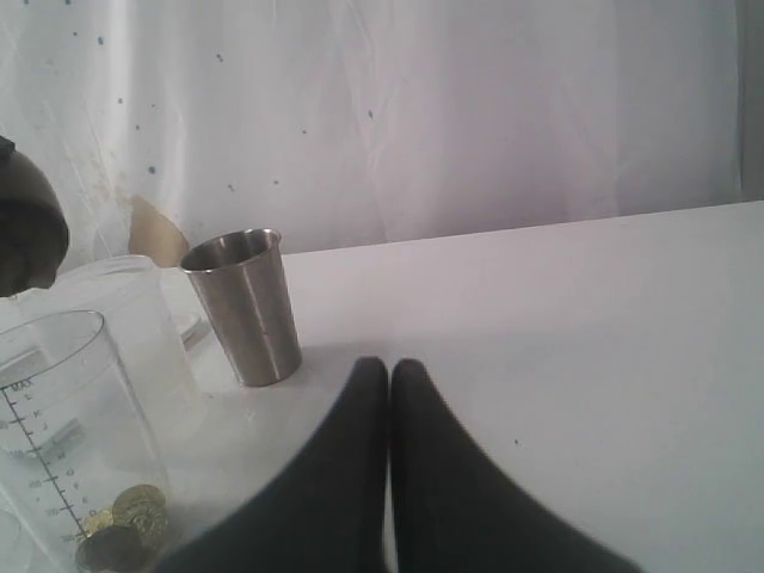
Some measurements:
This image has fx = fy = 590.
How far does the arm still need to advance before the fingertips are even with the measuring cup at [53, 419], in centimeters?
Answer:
15.5 cm
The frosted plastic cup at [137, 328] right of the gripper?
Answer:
no
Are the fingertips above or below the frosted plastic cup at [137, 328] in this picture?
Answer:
below
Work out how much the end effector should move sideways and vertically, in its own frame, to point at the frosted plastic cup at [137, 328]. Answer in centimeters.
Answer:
17.3 cm left, 12.1 cm down
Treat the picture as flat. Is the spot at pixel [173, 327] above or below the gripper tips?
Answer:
above
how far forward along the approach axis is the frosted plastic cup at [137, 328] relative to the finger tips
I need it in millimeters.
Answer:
283 mm
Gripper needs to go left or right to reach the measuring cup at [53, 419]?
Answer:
left
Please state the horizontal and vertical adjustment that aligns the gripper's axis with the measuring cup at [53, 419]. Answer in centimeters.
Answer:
16.6 cm left, 10.7 cm down
